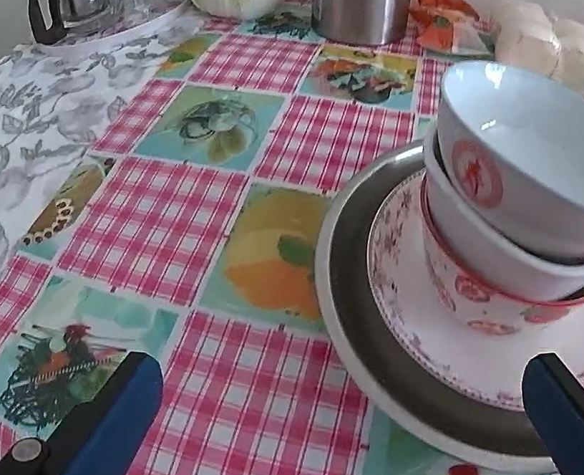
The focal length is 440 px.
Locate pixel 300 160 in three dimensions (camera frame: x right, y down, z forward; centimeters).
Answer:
(0.7, -6.4, 36.6)

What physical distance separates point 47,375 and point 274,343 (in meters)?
0.153

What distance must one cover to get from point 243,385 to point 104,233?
16.7 cm

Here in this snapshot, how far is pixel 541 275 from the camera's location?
0.486ft

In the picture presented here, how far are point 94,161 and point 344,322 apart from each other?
0.950 ft

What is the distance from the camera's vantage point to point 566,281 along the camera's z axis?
0.146 m

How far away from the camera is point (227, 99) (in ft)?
1.397

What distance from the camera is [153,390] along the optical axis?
10.7 cm

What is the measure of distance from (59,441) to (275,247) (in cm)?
24.3

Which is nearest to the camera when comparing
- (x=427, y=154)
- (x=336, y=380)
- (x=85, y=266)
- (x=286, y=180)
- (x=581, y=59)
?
(x=427, y=154)

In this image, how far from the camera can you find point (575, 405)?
75 mm

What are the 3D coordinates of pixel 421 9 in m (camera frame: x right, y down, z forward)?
(0.161, -0.295, 0.494)

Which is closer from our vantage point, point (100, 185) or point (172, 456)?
point (172, 456)

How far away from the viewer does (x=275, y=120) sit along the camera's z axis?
40.3 centimetres

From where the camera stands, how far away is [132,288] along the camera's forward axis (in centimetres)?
29.2

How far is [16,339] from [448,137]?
0.974ft

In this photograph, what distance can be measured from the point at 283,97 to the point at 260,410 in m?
0.305

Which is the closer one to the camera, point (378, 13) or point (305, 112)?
point (305, 112)

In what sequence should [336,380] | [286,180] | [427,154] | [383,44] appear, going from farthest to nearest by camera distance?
[383,44] > [286,180] > [336,380] > [427,154]

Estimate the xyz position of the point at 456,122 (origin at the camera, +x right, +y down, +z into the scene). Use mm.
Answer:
(58, -41, 146)

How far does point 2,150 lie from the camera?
0.400 meters

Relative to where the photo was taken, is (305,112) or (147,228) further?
(305,112)

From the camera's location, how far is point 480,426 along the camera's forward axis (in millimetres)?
172
